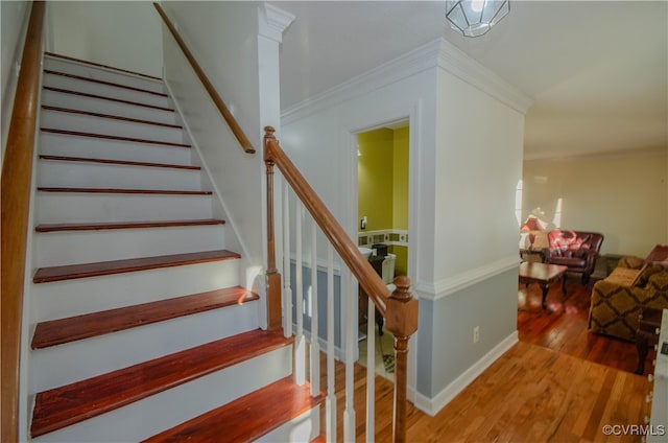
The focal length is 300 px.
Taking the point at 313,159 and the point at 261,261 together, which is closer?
the point at 261,261

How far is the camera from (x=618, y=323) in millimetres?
3279

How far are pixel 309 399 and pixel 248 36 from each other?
175 centimetres

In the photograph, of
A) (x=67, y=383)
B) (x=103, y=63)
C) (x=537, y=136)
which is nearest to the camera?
(x=67, y=383)

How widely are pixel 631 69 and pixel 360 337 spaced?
3123 millimetres

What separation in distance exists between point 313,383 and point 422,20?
6.27 ft

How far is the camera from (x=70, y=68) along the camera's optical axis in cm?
258

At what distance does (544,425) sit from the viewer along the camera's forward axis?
1.91 m

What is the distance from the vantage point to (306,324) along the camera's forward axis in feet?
9.64

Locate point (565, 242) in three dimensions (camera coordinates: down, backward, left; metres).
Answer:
(0.43, -6.07, -4.69)

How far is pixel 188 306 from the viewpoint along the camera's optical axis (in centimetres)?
134

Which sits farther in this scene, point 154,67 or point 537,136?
point 537,136

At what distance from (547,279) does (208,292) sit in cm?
446

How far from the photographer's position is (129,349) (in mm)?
1176

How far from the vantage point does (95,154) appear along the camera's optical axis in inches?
73.4

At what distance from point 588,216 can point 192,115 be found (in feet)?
24.4

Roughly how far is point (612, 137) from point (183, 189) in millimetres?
5797

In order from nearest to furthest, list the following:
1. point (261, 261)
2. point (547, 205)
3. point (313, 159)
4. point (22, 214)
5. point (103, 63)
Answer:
point (22, 214) → point (261, 261) → point (313, 159) → point (103, 63) → point (547, 205)

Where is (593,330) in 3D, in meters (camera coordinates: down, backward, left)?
(1.27, -3.47, -3.01)

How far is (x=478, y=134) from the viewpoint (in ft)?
7.60

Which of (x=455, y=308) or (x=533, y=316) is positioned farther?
(x=533, y=316)

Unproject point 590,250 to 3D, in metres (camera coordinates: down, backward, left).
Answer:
(0.54, -5.68, -4.87)

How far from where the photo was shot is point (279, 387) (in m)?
1.36
